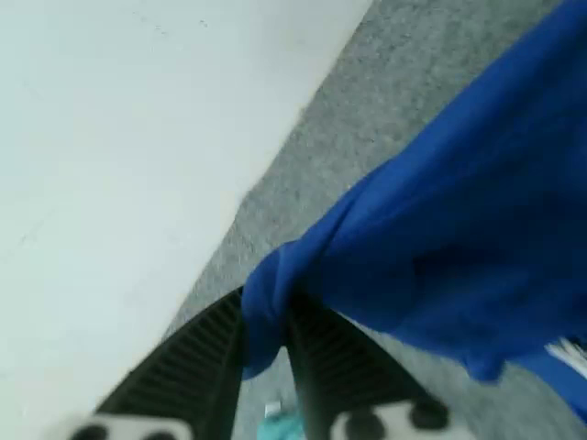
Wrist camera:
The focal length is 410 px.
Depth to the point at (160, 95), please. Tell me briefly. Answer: The camera is separated from the point at (160, 95) by 34.4 centimeters.
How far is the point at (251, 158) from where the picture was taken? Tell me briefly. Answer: Looking through the camera, the point at (251, 158) is about 43.1 centimeters away.
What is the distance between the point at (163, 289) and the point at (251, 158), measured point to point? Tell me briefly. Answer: The real-world distance between the point at (163, 289) and the point at (251, 158) is approximately 19.6 centimeters.
